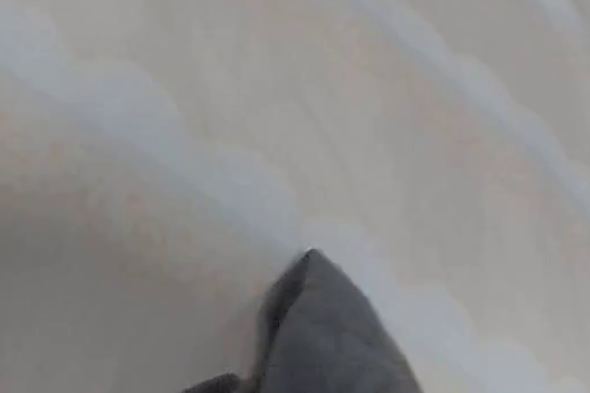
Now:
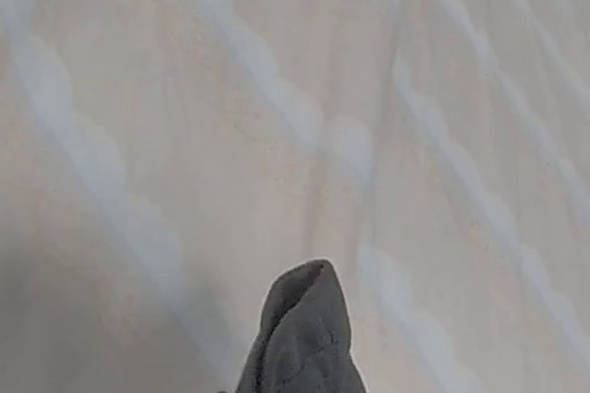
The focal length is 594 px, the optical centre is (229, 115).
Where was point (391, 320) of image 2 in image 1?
out of view
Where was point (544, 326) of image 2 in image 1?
out of view
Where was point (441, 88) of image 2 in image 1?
out of view
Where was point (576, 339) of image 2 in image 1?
out of view
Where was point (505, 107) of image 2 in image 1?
out of view
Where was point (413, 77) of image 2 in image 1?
out of view
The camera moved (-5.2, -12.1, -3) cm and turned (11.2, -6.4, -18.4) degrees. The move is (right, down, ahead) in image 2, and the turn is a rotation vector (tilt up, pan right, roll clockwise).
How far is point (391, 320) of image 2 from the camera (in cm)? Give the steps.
Same point in image 1: out of view, so can't triangulate
Depth ≈ 19.0 cm
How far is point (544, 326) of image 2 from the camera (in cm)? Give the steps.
Same point in image 1: out of view, so can't triangulate
Depth ≈ 23.1 cm
